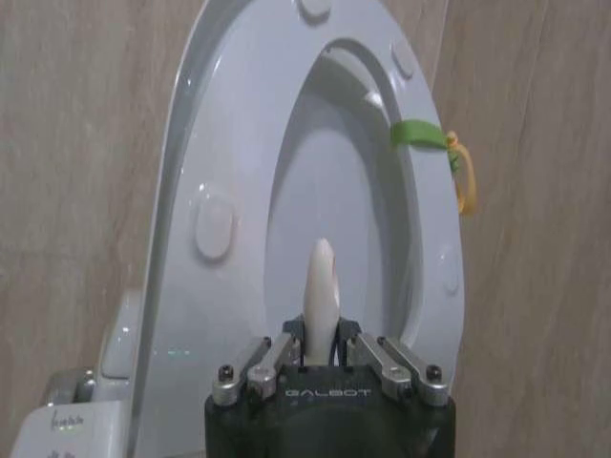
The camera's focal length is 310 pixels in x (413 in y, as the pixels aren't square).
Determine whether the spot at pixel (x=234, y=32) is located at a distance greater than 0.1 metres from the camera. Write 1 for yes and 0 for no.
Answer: 1
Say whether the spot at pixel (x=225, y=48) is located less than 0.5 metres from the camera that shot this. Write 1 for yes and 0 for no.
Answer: 1
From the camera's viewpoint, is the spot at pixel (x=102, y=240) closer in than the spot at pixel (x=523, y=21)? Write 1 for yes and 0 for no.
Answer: 1
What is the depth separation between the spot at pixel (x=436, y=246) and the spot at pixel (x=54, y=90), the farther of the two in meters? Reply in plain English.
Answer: The depth of the spot at pixel (x=54, y=90) exceeds that of the spot at pixel (x=436, y=246) by 0.094 metres.
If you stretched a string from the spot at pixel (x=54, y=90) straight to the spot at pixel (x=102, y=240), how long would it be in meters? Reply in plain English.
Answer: A straight line from the spot at pixel (x=54, y=90) to the spot at pixel (x=102, y=240) would be 0.187 metres long.
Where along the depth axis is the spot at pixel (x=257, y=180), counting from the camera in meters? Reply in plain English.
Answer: The spot at pixel (x=257, y=180) has a depth from the camera of 0.272 metres.
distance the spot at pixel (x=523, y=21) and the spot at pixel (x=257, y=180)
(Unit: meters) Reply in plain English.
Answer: A string stretched from the spot at pixel (x=523, y=21) to the spot at pixel (x=257, y=180) would measure 0.742 metres.
